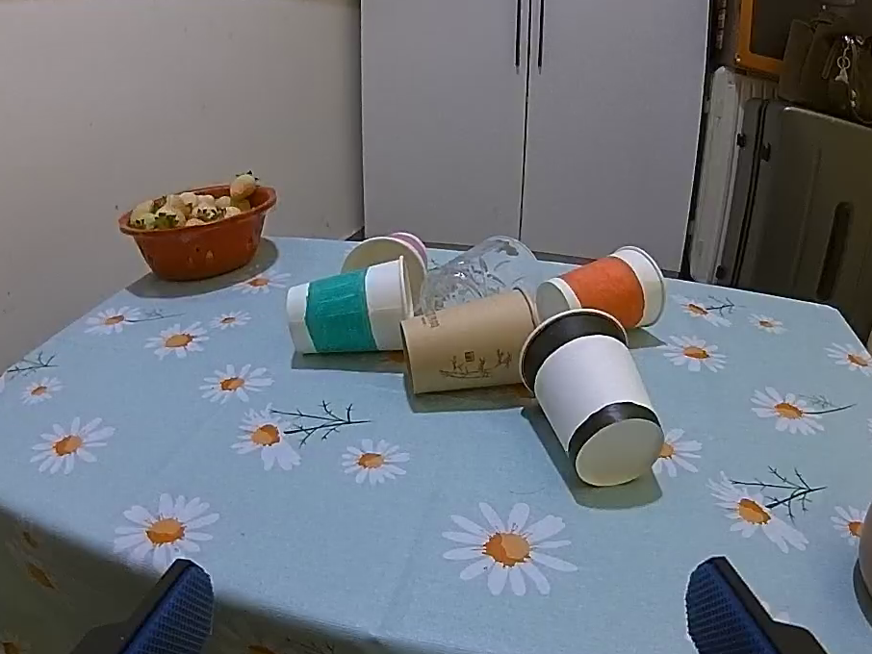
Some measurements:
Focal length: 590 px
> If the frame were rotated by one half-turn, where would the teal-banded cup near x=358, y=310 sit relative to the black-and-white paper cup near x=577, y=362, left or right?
right
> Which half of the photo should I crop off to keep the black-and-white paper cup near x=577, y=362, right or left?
left
